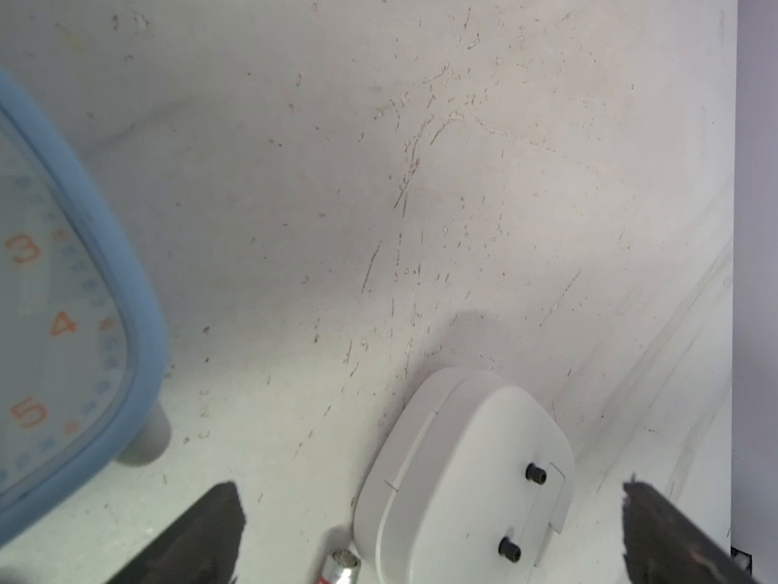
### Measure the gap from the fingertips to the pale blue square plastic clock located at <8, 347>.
I estimate 93 mm.

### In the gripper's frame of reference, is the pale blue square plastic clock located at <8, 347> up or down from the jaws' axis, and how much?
It's 38 mm up in the gripper's frame.

